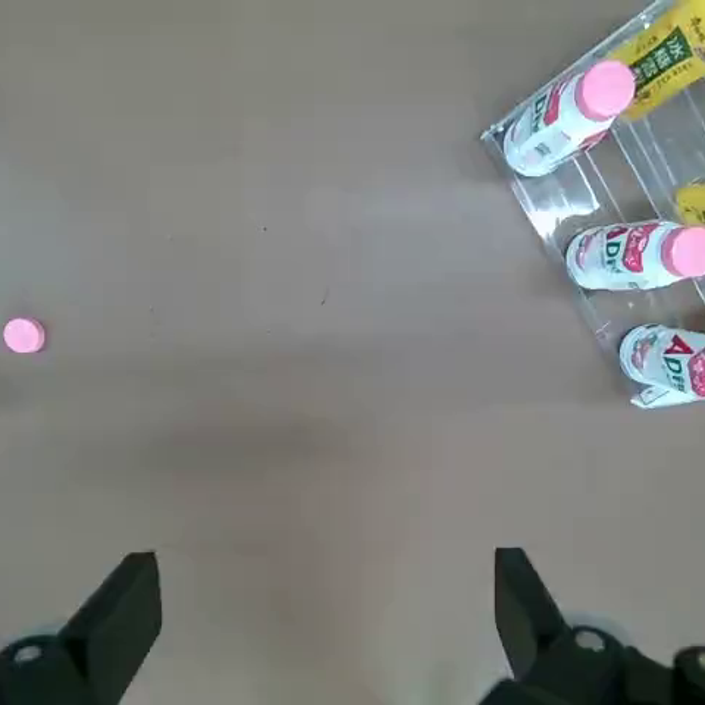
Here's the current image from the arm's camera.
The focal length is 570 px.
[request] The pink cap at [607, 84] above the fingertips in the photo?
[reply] yes
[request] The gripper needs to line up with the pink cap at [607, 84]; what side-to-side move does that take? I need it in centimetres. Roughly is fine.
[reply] right: 19 cm
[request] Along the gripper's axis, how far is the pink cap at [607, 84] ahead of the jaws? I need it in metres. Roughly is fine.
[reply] 0.29 m
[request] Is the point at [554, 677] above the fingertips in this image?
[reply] no
